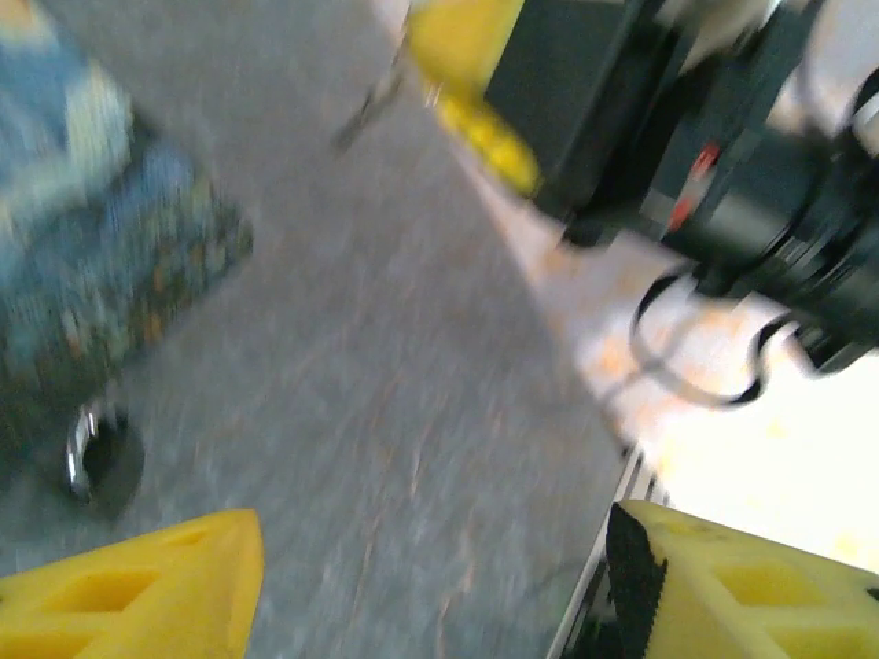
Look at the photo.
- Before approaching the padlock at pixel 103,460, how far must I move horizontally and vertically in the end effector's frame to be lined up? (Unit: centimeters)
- Left 12.7 cm, then down 6.0 cm
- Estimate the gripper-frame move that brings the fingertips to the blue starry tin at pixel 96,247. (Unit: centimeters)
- Left 10.1 cm, then up 2.6 cm, then forward 8.1 cm
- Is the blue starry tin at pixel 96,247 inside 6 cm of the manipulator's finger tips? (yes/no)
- No
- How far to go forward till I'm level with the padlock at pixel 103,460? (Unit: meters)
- 0.090 m
